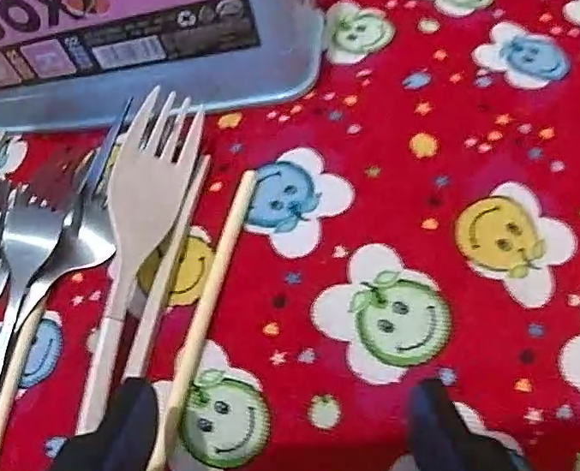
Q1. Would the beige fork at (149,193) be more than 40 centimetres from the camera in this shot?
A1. no

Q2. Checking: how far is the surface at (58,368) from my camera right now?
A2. approx. 15.7 centimetres

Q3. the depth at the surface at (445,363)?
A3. approx. 13.8 centimetres

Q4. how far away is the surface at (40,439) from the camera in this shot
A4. approx. 14.5 centimetres

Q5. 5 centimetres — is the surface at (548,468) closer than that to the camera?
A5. no

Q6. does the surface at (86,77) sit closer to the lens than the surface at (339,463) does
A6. no

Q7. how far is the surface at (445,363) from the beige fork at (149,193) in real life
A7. approx. 10.6 centimetres

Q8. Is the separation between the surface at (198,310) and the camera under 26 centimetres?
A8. yes

